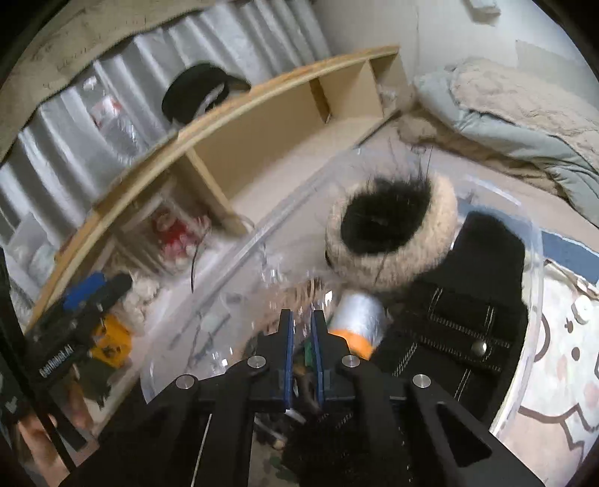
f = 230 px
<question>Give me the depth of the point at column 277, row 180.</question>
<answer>63.5cm.</answer>
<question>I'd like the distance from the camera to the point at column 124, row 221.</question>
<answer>36.1cm.</answer>
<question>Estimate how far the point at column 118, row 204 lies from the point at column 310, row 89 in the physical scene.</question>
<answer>77.7cm.</answer>
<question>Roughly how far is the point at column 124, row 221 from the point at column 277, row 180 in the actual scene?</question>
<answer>42.3cm.</answer>
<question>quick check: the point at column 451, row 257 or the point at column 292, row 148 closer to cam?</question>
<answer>The point at column 451, row 257.</answer>
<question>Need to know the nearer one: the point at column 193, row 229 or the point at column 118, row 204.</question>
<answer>The point at column 118, row 204.</answer>
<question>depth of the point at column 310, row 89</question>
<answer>71.9cm.</answer>
